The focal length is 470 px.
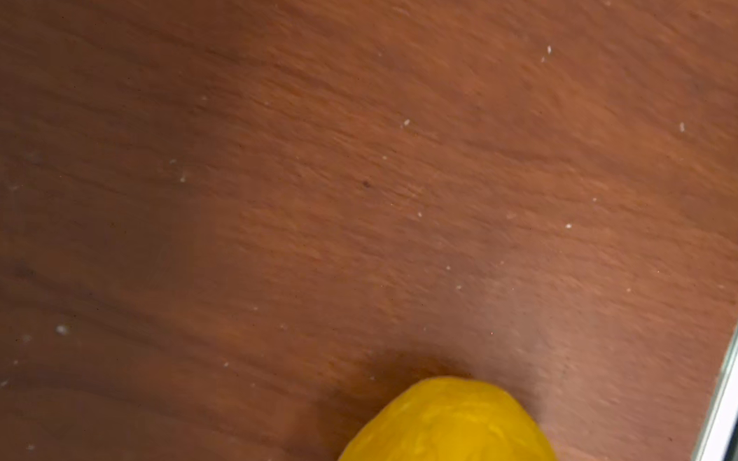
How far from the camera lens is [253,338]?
0.139 m

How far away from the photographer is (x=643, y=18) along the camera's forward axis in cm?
14.1

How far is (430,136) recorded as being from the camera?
0.463ft

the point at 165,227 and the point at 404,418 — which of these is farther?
the point at 165,227

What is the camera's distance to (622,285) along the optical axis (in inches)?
5.31

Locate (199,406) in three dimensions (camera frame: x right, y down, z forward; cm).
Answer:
(-4.4, 4.5, 13.8)

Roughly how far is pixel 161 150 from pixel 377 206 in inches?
2.28

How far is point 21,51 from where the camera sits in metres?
0.147

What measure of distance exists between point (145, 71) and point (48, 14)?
0.025 metres

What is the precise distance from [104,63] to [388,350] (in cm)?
10.3

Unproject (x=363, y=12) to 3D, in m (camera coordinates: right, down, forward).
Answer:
(0.000, -0.058, 0.145)

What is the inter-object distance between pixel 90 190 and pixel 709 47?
187mm

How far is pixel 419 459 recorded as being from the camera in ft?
0.330

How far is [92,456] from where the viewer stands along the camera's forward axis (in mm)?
139

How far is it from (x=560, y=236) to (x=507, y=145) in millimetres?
31

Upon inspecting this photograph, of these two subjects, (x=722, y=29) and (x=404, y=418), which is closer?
(x=404, y=418)

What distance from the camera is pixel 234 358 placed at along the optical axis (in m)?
0.139

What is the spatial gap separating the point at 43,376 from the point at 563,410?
0.142 meters

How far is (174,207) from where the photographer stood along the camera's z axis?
0.143m

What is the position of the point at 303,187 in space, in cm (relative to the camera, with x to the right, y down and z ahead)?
(-1.7, -1.1, 14.2)
